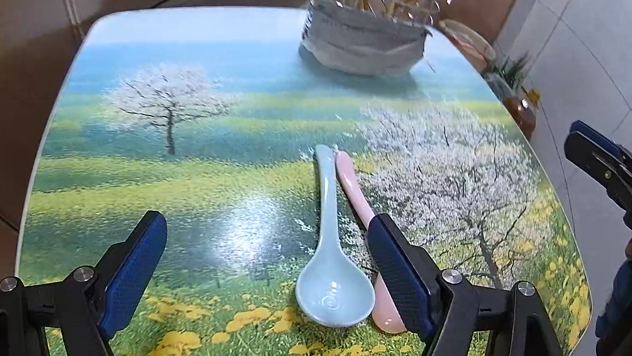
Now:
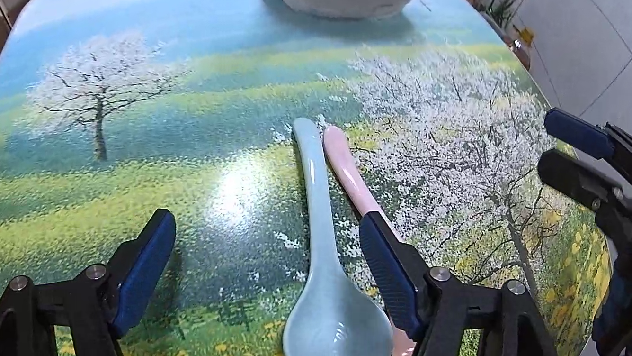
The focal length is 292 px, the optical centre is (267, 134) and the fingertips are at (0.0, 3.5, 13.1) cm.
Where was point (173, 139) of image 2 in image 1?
[228, 147]
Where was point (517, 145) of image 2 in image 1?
[496, 184]
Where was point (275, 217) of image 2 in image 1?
[296, 209]
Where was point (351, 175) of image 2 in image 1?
[354, 188]
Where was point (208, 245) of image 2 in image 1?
[246, 222]
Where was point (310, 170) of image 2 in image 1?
[324, 180]
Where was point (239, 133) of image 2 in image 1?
[276, 150]
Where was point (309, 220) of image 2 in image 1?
[320, 214]
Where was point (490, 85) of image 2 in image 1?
[477, 135]
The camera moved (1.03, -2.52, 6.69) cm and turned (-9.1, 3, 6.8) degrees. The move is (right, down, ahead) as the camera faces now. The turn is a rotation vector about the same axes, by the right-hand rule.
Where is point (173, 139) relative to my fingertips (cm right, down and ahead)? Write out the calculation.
In image 1: (228, 147)
Lens distortion: small
With the camera's turn undone = (228, 147) rotated by (9.1, -3, -6.8) degrees = (211, 106)
Parallax in x = 211 - 173 = 38 px
Pixels from centre = 211 - 267 = -56 px
Depth = (focal length * move right - pixels from centre * move ahead) / parallax = (292 * 1.03 - (-56) * 6.69) / 38 = (300.76 - (-374.64)) / 38 = 675.4 / 38 = 17.8 cm
Right of the camera ~ -5.9 cm
Down from the camera ~ 0.3 cm
From the fingertips = (right, down, depth) - fingertips = (-5.9, 0.3, 17.8) - (0.0, 3.5, 13.1) = (-5.9, -3.2, 4.7) cm
If I closed now, would that point be between the fingertips? no
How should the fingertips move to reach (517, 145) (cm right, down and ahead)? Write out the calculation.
In image 1: (496, 184)
Lens distortion: too large to triangulate
Estimated depth ~ 19.7 cm
Right of the camera ~ 23.2 cm
Down from the camera ~ 1.0 cm
From the fingertips = (right, down, depth) - fingertips = (23.2, 1.0, 19.7) - (0.0, 3.5, 13.1) = (23.2, -2.5, 6.6) cm
If I closed now, would that point be between the fingertips? no
